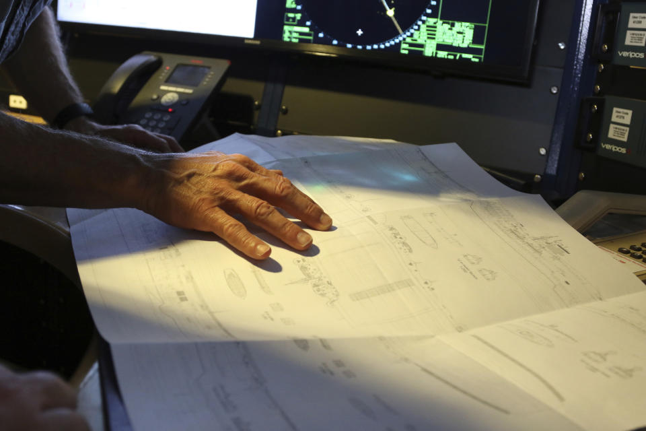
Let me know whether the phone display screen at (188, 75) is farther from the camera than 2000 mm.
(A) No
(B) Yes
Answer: (A) No
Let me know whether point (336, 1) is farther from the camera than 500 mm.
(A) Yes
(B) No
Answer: (A) Yes
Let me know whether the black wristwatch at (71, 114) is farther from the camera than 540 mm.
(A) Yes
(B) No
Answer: (A) Yes
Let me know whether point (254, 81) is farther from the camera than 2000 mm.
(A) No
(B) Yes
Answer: (A) No
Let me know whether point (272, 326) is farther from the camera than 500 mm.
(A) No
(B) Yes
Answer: (B) Yes
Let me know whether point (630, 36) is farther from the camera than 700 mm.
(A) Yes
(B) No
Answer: (A) Yes
